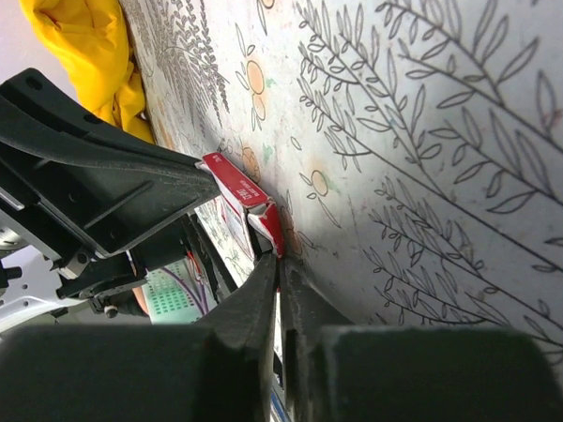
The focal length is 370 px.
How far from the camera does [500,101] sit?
0.049m

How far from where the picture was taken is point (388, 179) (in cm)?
7.7

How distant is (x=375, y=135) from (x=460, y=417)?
5.6 cm

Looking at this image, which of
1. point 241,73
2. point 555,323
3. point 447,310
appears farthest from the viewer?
point 241,73

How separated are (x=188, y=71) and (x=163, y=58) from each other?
0.061 metres

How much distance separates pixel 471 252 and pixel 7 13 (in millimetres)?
670

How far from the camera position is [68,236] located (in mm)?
207

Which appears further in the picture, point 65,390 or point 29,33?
point 29,33

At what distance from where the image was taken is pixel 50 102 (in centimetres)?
19.1

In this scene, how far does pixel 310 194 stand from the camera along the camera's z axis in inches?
4.47

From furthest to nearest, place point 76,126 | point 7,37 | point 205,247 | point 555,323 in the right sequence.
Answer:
point 7,37
point 205,247
point 76,126
point 555,323

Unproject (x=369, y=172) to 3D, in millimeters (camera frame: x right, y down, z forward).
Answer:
(19, -9, 81)

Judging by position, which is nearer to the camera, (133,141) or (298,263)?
(298,263)

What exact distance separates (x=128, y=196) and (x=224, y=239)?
0.310 ft

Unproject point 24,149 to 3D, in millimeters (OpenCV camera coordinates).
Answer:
(-120, -29, 169)

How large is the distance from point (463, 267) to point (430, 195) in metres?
0.014

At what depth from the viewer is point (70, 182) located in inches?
7.63

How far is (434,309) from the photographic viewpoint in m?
0.078

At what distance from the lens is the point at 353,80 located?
0.076 metres

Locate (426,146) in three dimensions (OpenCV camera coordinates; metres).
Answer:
(0.025, -0.011, 0.064)

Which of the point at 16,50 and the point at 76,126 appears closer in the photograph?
the point at 76,126

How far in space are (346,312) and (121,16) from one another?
0.340 m

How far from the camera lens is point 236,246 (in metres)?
0.243
